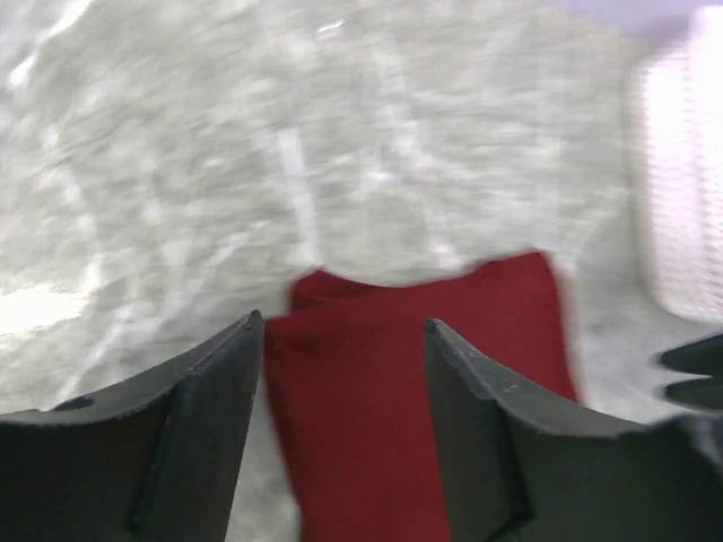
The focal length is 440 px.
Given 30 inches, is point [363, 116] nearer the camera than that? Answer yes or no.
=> yes
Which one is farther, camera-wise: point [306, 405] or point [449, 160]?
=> point [449, 160]
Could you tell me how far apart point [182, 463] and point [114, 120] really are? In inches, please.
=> 8.5 inches
